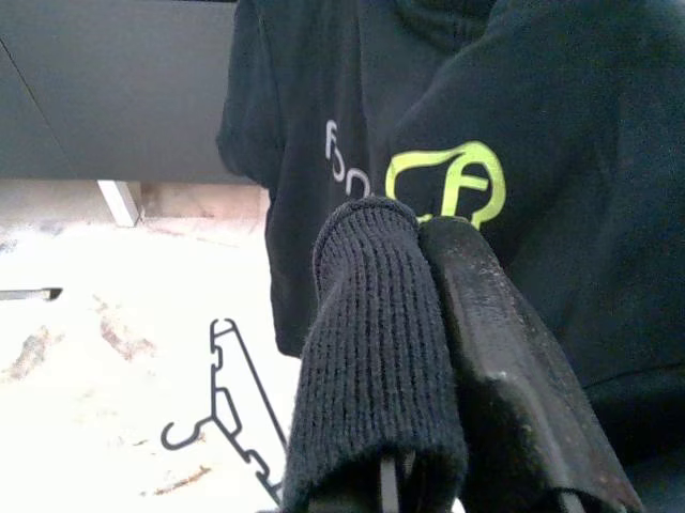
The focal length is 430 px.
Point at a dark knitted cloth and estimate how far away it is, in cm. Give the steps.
Pixel: (377, 344)
Opposite edges: (303, 352), (449, 366)
Span in pixels = √((449 − 303)² + (366 − 352)²) = 147 px
True span ≈ 2.0 cm
Distance = focal length × true span / span in pixels = 430 × 2.0 / 147 = 5.9 cm
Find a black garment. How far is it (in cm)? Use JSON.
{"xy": [529, 118], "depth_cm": 15.9}
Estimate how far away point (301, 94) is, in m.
0.34
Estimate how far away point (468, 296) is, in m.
0.06
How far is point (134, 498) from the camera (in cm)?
67.4
